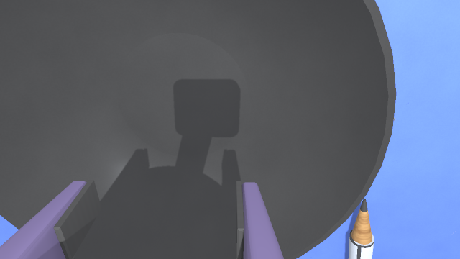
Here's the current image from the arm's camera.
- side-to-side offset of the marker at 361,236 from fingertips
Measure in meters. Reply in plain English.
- Should be 0.119 meters right.
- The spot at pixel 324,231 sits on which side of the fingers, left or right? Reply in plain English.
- The spot at pixel 324,231? right.
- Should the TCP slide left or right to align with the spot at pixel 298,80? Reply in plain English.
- Right, no doubt.
